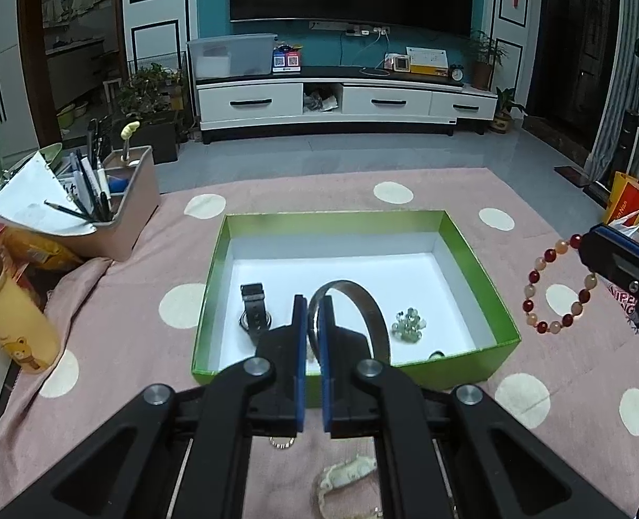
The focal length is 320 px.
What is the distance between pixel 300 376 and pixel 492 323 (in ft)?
0.892

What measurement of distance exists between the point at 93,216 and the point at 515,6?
299.0 centimetres

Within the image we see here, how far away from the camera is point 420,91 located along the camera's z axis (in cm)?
176.1

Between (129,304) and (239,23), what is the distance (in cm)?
193.8

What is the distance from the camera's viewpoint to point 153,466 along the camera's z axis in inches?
2.01

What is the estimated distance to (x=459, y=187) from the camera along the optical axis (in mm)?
584

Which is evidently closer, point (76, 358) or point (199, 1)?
point (76, 358)

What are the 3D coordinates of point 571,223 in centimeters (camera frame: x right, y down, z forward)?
(133.4, -14.3, 130.8)

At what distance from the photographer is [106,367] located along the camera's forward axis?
10.89 inches

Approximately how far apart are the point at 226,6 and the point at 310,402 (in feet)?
6.893

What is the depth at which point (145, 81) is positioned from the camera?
144.4 cm

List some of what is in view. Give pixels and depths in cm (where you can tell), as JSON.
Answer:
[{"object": "pale bead bracelet", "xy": [342, 482]}, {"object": "pen organizer", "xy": [118, 200], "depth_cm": 38.8}, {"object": "green box", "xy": [217, 267], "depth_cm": 31.6}, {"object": "silver bangle", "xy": [366, 304]}, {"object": "black watch", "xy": [254, 315], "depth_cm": 28.2}, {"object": "yellow bottle", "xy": [10, 309]}]

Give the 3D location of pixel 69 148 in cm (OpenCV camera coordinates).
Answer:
(-193.9, -79.4, 182.1)

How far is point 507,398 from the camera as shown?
0.271 m

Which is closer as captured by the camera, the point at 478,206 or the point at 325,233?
the point at 325,233

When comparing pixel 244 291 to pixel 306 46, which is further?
pixel 306 46

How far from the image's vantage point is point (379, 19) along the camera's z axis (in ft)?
5.333

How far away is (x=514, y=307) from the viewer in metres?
0.361
